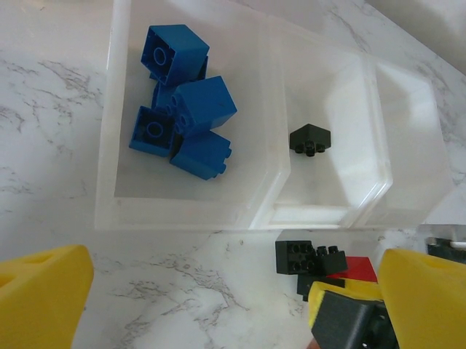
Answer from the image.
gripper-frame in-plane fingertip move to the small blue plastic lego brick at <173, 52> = 4.9 cm left / 4.6 cm up
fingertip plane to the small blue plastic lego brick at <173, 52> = 16.6 cm
